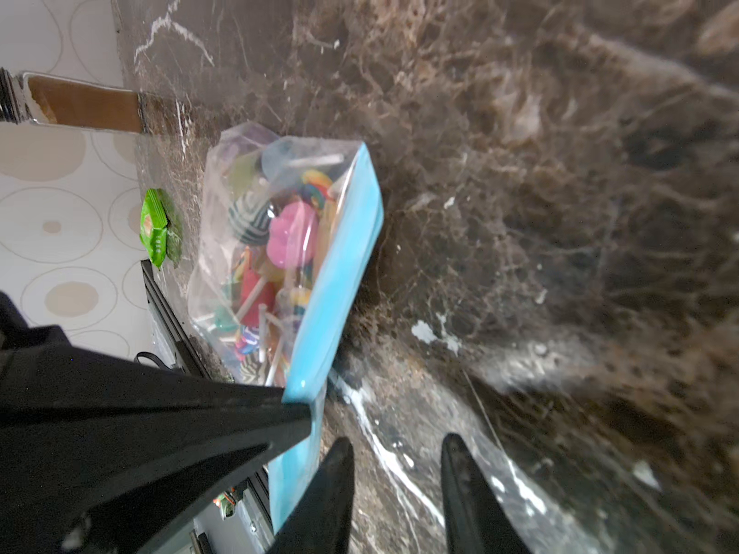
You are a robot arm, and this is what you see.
Guess how far the strip at x=339, y=287 is from the lens. [inches] Number only.
3.8

Guess how far the spot at pixel x=537, y=454 is from the lens. [inches] Number only.
3.4

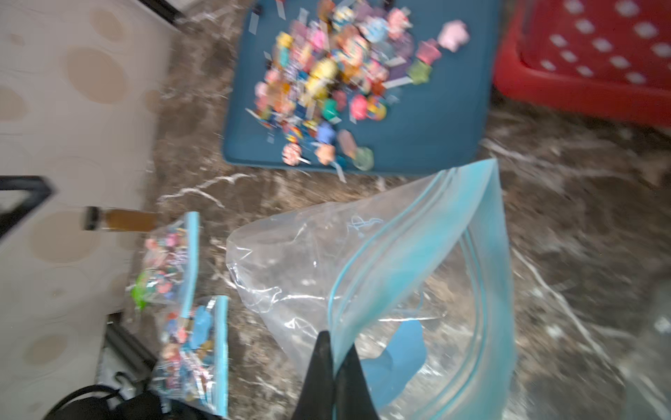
Guess how far the spot at pixel x=144, y=179 is from the lens. [inches] Number only.
24.1

Guess how far the spot at pixel x=436, y=50 is from the lens. [inches] Number only.
9.4

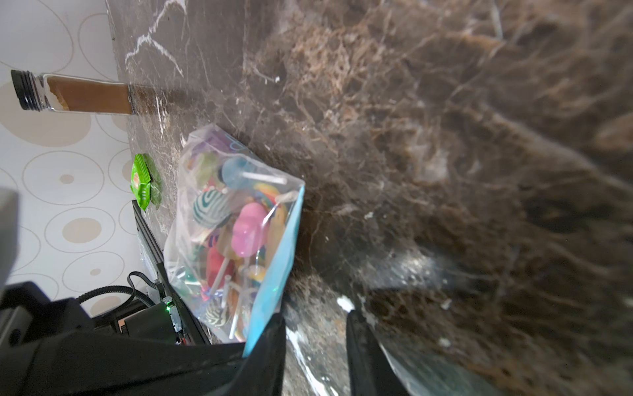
Guess how far the green foil packet at x=141, y=182 is from the lens. [inches] Number only.
13.3

Guess how far the spot at pixel x=267, y=335 is from the lens. [inches] Number only.
3.1

